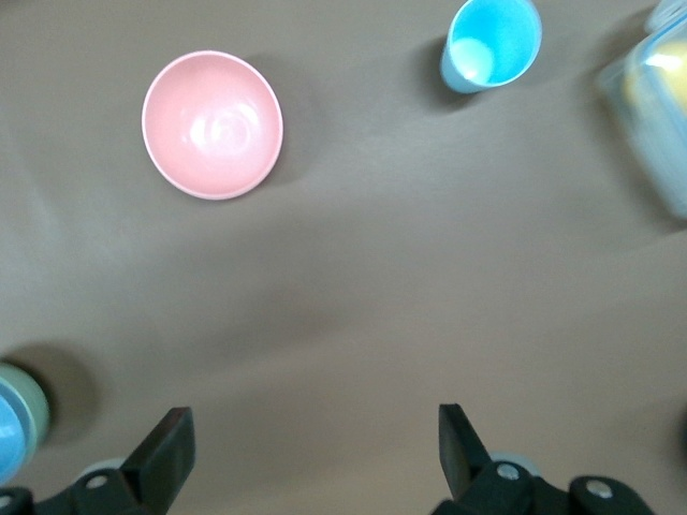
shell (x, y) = No shell in view.
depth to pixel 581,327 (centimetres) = 49
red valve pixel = Red valve not found.
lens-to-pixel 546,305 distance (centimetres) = 48
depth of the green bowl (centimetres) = 47
